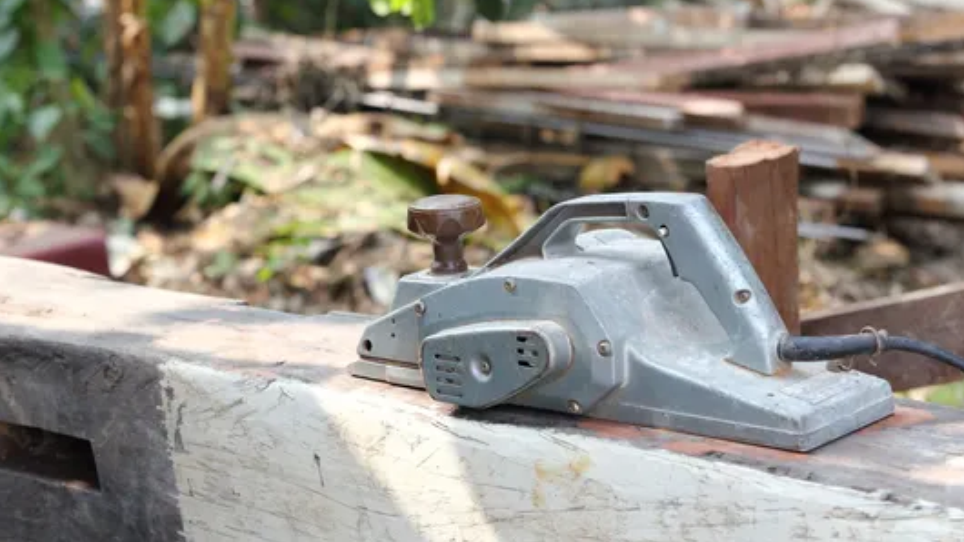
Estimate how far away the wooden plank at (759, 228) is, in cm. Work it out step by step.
Edge pixels: (787, 144), (788, 331)
Real span ≈ 27.5 cm
Apparent span = √((788 - 787)² + (331 - 144)²) = 187 px
Focal length ≈ 1350 px
Distance from the camera = focal length · real span / apparent span = 1350 · 27.5 / 187 = 198.5 cm
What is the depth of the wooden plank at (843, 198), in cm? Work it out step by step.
Edge pixels: (802, 188), (885, 203)
Real span ≈ 33.3 cm
Apparent span = √((885 - 802)² + (203 - 188)²) = 84 px
Distance from the camera = focal length · real span / apparent span = 1350 · 33.3 / 84 = 535.2 cm
